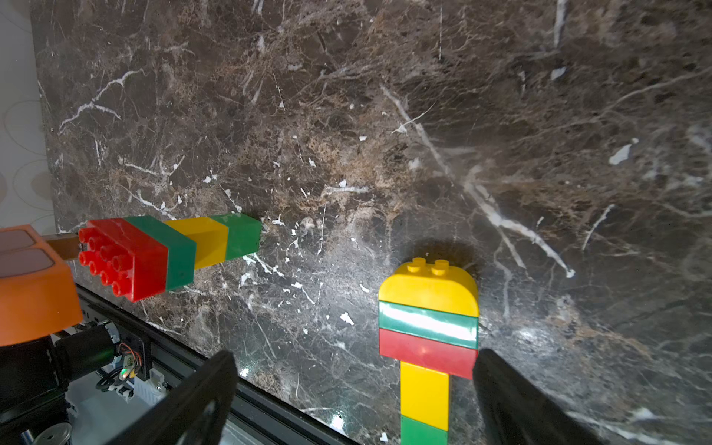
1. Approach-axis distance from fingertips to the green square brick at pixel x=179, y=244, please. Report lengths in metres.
About 0.088 m.
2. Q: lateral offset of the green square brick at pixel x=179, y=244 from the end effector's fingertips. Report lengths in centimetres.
12.6 cm left.
